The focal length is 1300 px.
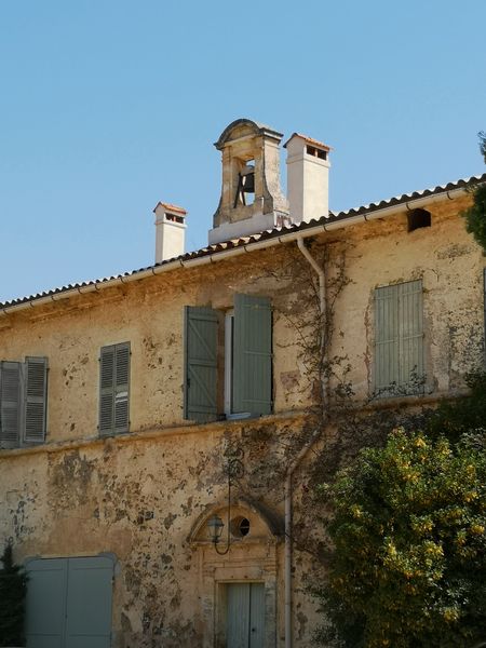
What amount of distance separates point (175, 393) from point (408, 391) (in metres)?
4.12

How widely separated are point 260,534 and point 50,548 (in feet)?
14.7

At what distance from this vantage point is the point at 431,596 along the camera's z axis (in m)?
12.3

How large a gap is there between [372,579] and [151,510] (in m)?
5.64

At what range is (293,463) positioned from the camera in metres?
15.9

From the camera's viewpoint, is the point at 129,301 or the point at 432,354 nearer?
the point at 432,354

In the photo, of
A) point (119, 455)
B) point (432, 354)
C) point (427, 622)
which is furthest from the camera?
point (119, 455)

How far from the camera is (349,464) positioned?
50.0ft

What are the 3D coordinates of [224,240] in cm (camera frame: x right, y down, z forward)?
(-31, -137, 2122)

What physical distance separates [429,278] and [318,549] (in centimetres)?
349

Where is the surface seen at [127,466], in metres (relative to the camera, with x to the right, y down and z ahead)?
(-1.63, 2.01, 18.42)

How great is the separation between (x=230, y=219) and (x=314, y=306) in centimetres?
518

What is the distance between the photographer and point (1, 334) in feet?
70.2

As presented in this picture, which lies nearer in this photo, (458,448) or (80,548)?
(458,448)

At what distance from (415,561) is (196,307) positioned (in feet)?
19.9

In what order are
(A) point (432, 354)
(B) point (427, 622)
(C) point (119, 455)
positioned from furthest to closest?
(C) point (119, 455) > (A) point (432, 354) > (B) point (427, 622)

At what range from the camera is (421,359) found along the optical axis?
592 inches

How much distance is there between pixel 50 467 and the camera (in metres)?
19.8

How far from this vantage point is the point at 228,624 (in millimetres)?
16672

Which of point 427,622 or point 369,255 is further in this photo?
point 369,255

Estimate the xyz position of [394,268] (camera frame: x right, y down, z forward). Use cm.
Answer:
(182, -67, 1562)

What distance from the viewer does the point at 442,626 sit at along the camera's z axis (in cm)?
1234

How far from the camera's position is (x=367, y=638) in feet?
42.4
